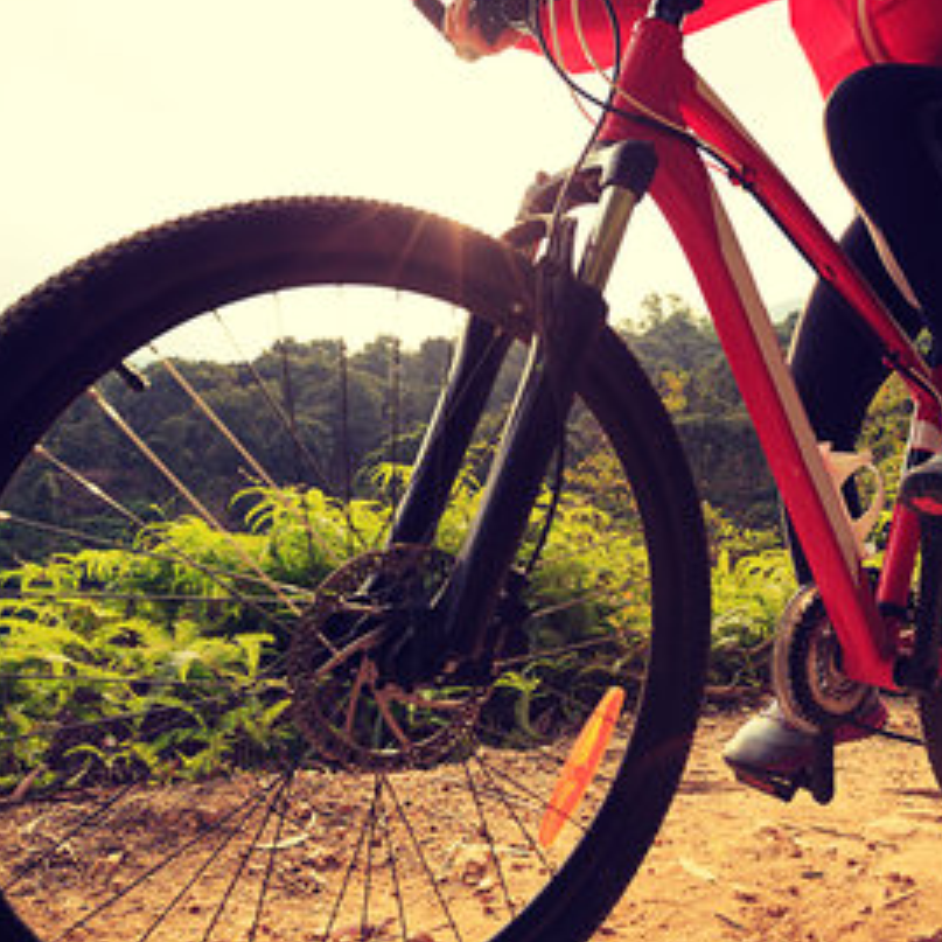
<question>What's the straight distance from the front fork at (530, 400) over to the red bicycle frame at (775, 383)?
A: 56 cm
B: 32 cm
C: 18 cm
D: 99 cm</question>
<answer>B</answer>
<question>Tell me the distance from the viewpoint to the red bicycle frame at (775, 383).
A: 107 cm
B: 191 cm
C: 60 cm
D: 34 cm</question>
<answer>A</answer>
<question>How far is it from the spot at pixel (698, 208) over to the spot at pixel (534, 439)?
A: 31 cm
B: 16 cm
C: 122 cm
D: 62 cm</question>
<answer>A</answer>
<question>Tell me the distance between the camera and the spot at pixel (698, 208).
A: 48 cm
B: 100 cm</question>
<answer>B</answer>
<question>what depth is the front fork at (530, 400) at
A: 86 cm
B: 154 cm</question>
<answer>A</answer>
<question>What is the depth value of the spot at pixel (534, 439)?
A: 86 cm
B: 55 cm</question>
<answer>A</answer>
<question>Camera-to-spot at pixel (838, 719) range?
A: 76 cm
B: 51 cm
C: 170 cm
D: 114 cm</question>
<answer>D</answer>
